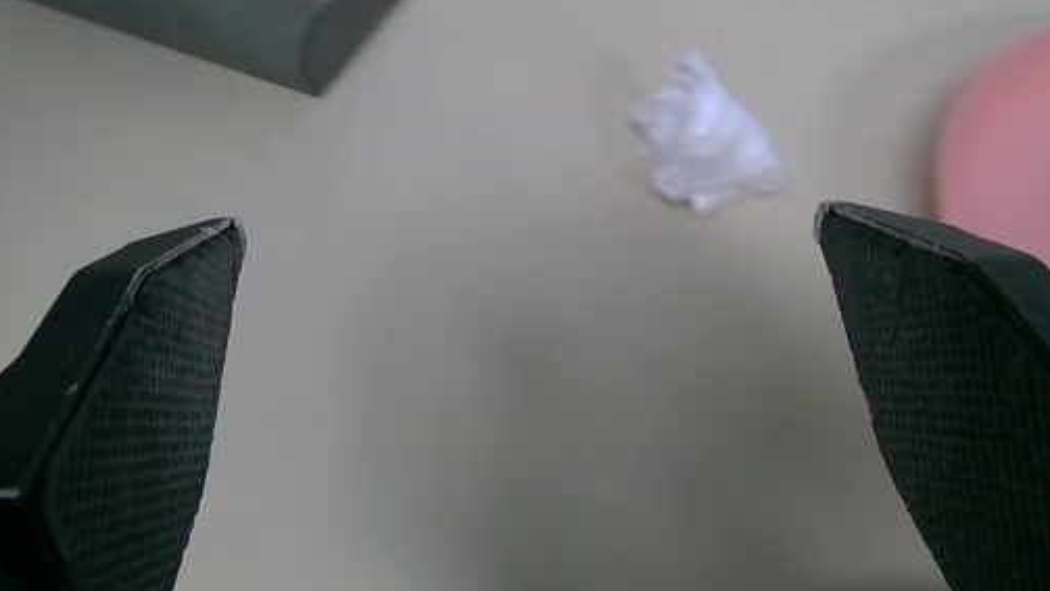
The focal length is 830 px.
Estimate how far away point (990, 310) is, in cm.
6.9
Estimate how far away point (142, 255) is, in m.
0.079
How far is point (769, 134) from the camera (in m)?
0.246
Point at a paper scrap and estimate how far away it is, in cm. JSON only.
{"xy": [706, 138], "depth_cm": 21.7}
